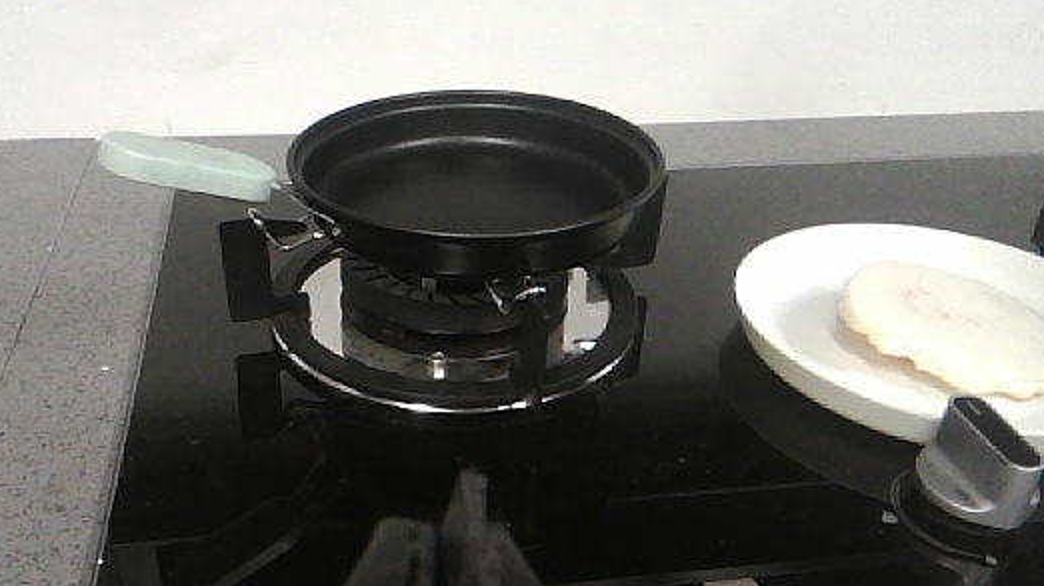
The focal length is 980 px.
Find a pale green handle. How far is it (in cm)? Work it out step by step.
Position in the image: (173, 163)
Edge pixels: (98, 150), (275, 181)
Size in pixels = √((275 − 98)² + (181 − 150)²) = 180 px
True size ≈ 5.7 cm
Distance = focal length × true size / size in pixels = 980 × 5.7 / 180 = 31.0 cm
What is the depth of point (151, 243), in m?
0.555
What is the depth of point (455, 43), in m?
0.689
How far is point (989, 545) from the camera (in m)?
0.356
